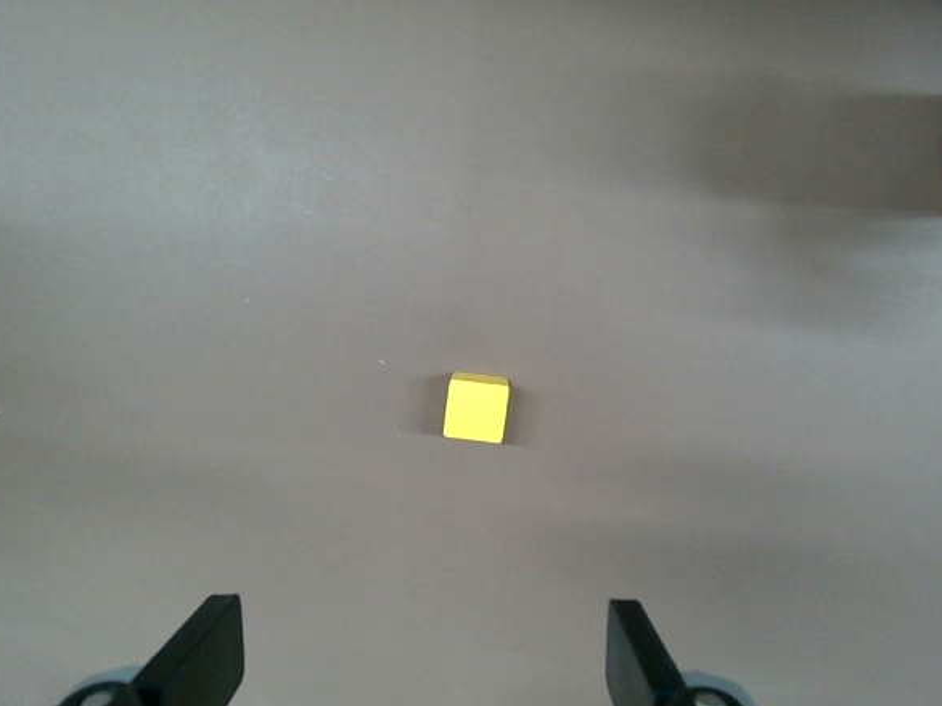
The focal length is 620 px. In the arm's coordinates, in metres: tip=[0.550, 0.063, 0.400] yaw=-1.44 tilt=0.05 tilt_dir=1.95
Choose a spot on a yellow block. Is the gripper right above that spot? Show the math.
Yellow block: at (476, 398)
Where the gripper would land: (474, 405)
Error right in the picture ≈ 0.002 m
Error up in the picture ≈ 0.007 m
Picture right, in the arm's axes = (cos(yaw), sin(yaw)) = (cos(-1.44), sin(-1.44)) = (0.130, -0.991)
Picture up, in the arm's axes = (-sin(yaw), cos(yaw)) = (0.991, 0.130)
Move = error right × picture right + error up × picture up = 0.002 × (0.130, -0.991) + 0.007 × (0.991, 0.130) = (0.007, -0.001) m
Goal = tip + move = (0.550, 0.063) + (0.007, -0.001) = (0.557, 0.062) m
Distance to move = √(0.007² + (-0.001)²) = 0.007 m
Lined up (within 0.02 m)? 0.007 < 0.02, so yes
